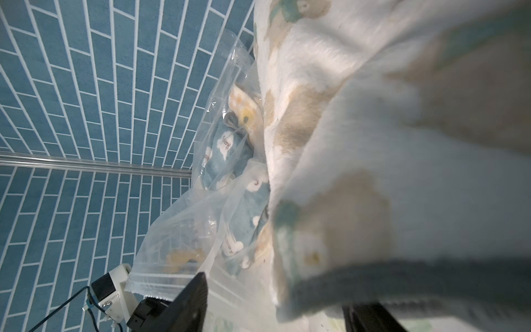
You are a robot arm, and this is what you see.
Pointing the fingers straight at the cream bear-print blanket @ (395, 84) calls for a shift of 5.7 cm to the right and 8.3 cm up.
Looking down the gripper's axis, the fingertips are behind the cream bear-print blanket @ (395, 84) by 3.0 cm.
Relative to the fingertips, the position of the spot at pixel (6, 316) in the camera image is lower.
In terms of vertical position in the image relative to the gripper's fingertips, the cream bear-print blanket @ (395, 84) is further up.
